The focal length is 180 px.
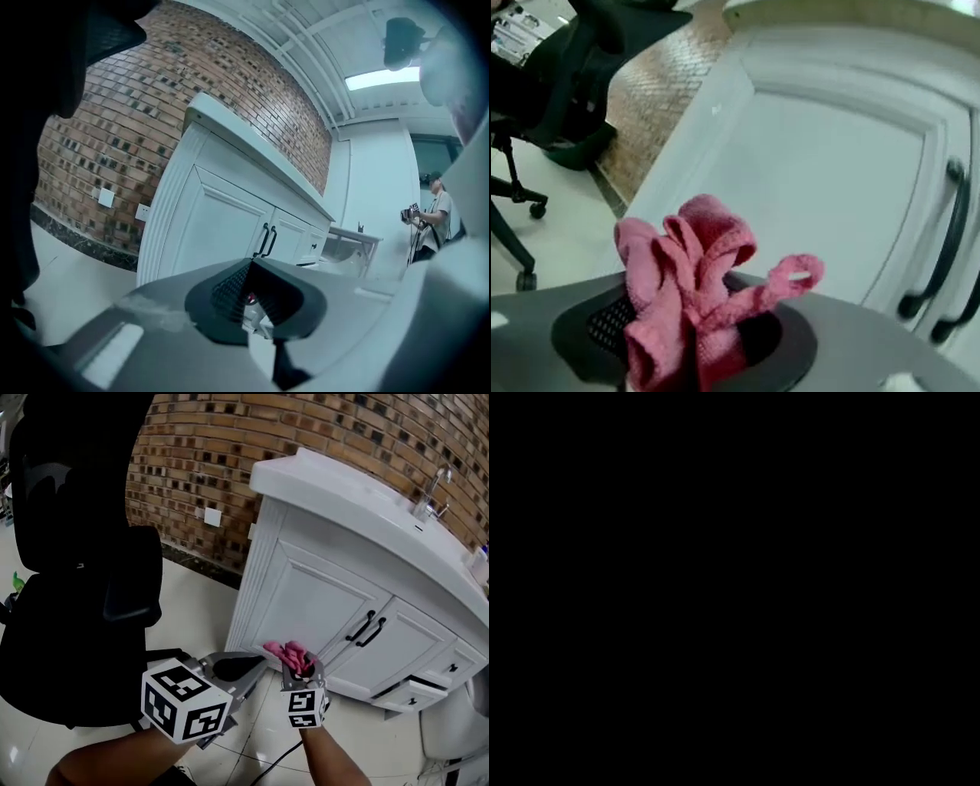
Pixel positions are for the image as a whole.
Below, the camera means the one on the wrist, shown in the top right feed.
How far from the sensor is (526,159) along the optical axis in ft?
2.274

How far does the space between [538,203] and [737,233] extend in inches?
32.89

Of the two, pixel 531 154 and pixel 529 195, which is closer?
pixel 529 195

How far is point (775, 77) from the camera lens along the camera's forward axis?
0.203 meters

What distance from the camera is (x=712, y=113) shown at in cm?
22.8

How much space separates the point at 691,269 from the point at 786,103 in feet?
0.635

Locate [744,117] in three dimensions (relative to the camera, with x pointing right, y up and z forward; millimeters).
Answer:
(13, 95, 212)

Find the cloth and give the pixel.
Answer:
(681, 285)

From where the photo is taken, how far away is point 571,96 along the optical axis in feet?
0.690

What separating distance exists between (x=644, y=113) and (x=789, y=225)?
150.0 centimetres

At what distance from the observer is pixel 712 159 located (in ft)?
0.696

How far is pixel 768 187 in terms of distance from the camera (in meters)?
0.180

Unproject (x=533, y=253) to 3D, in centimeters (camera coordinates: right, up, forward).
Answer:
(-61.5, -20.9, 33.9)

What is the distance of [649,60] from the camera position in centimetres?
160.1

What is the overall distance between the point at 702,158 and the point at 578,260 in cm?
64.9

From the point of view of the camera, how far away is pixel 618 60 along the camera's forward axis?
373 millimetres

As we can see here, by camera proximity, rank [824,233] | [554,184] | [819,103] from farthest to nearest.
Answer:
[554,184] → [819,103] → [824,233]

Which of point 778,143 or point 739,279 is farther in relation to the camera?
point 778,143
